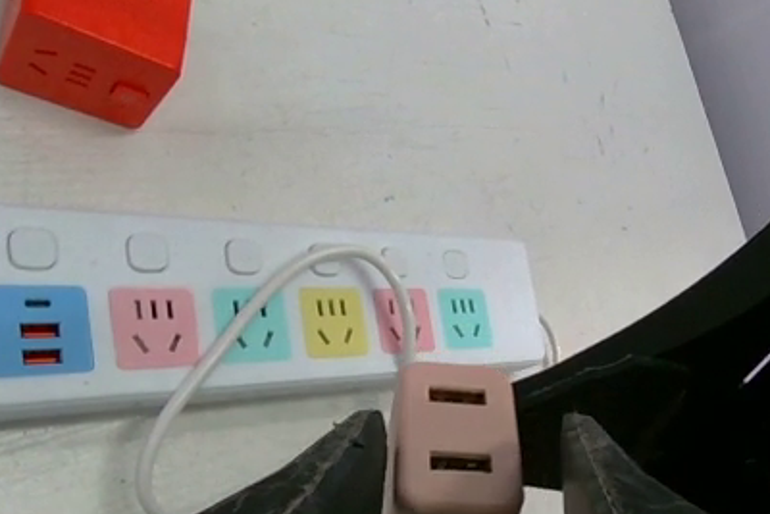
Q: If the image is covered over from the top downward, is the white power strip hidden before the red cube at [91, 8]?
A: no
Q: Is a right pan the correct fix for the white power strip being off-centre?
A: no
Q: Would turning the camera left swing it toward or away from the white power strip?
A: toward
